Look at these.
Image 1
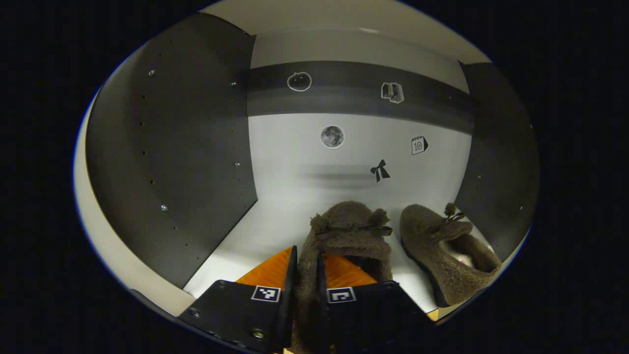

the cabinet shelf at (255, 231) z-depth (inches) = 9.2
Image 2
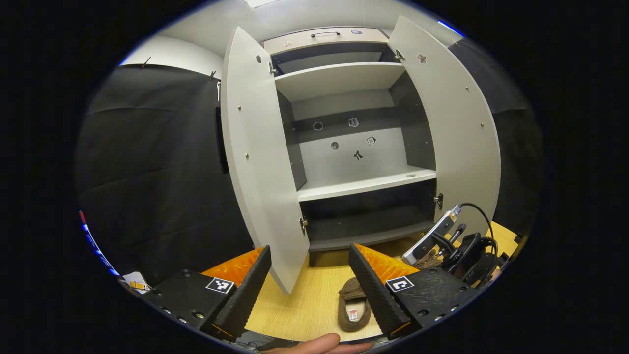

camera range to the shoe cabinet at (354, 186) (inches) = 17.8
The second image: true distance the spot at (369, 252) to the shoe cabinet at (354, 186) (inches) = 13.5
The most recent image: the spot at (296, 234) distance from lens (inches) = 15.7
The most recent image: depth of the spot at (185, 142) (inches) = 24.9
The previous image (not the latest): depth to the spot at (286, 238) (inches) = 8.8
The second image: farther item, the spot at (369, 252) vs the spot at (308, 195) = spot at (308, 195)
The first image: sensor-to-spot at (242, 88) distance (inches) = 8.3
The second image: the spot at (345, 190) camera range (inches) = 17.3
